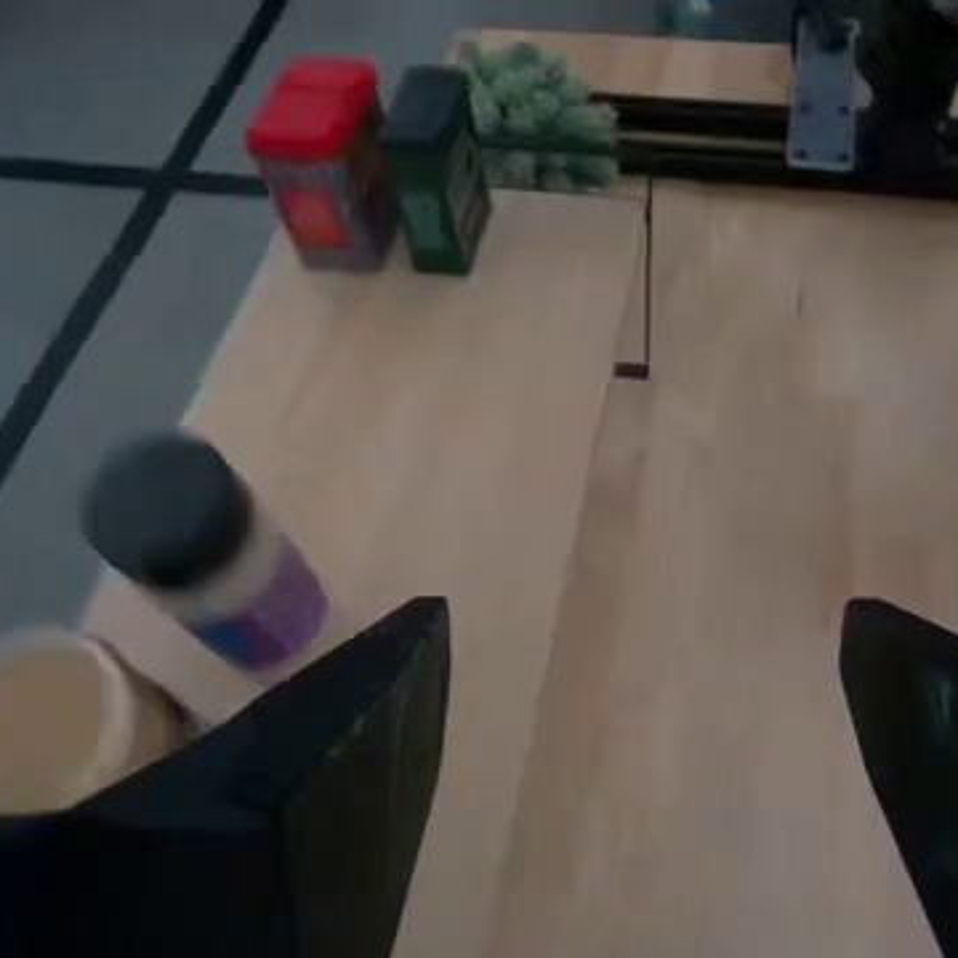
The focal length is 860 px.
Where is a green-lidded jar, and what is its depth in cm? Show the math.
Location: (435, 163)
Endpoints: (414, 67), (454, 273)
Size in pixels = √((454 - 414)² + (273 - 67)²) = 210 px
Real size ≈ 9.6 cm
Depth = focal length × real size / size in pixels = 860 × 9.6 / 210 = 39.3 cm
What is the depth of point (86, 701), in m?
0.22
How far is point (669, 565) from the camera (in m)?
0.52
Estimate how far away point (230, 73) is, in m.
2.07
